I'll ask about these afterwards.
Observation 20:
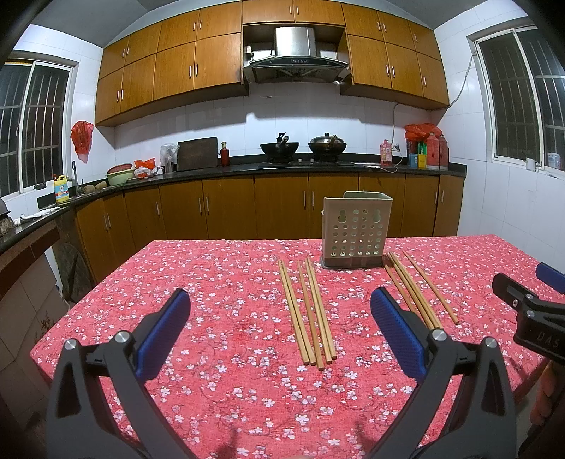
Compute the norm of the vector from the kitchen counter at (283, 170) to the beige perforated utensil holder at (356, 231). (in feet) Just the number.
3.7
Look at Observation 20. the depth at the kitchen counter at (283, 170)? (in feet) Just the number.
4.7
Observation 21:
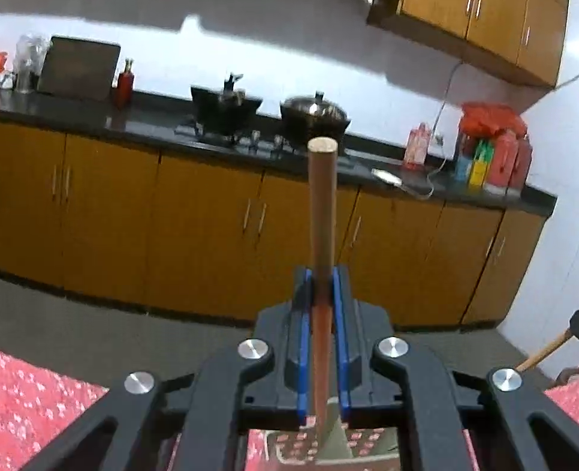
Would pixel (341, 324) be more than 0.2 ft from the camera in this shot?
Yes.
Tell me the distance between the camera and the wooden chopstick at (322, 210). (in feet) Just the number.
0.3
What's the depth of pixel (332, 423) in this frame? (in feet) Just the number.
1.0
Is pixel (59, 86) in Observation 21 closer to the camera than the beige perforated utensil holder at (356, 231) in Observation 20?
No.
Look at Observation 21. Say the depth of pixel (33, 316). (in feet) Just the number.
3.9
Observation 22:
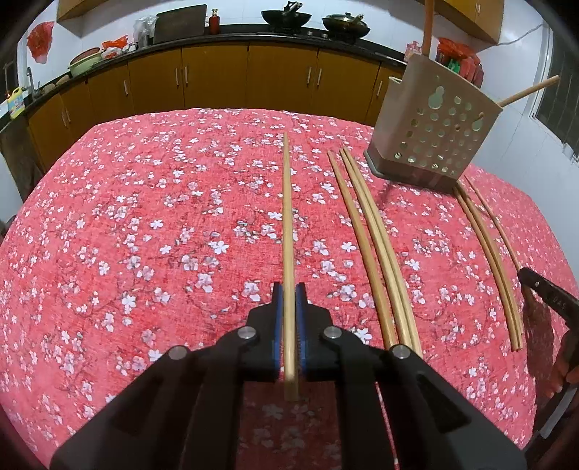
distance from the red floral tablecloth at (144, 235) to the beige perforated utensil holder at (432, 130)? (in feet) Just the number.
0.9
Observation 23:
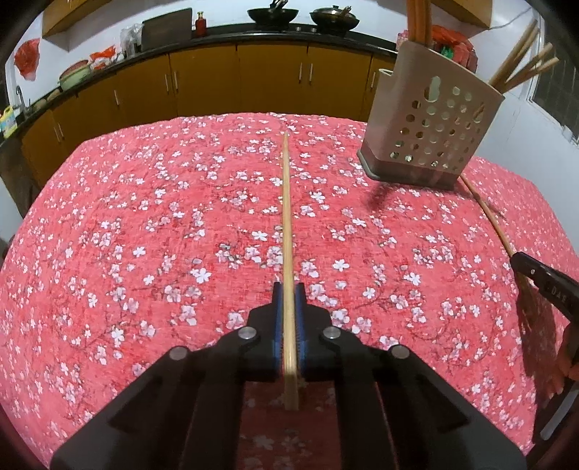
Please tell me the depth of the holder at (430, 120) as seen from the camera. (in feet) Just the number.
0.5
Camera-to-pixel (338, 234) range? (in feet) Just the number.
0.5
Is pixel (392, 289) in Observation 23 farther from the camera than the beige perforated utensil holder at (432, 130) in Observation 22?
No.
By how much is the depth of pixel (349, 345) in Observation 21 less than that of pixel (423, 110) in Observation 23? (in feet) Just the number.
0.2
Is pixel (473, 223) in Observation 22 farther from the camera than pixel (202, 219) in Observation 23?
Yes.
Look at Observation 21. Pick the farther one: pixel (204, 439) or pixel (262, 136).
pixel (262, 136)
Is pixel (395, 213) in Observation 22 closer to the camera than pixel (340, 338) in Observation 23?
No.
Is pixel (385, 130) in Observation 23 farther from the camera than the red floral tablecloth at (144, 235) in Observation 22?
Yes.
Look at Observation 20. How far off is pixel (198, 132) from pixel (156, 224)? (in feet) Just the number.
3.2
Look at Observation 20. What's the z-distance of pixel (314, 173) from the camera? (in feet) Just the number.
4.8
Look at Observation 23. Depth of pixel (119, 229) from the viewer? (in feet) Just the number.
0.5
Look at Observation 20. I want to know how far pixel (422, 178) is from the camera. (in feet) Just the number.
4.8
